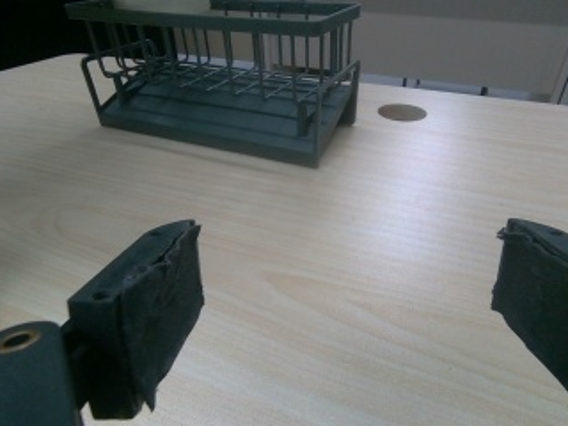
The rack near x=231, y=87 — depth (metres)?
0.328
depth of pixel x=476, y=41
Give it in metres.
1.312
What's the depth of pixel x=311, y=164 in this frame (metres)?
0.296
Could you check which is nearer to the camera, pixel x=364, y=350 or pixel x=208, y=222?
pixel x=364, y=350
What's the depth to pixel x=206, y=267 (metres)?
0.212
Could you estimate how far pixel x=210, y=261 is from the camera (metres)?
0.216
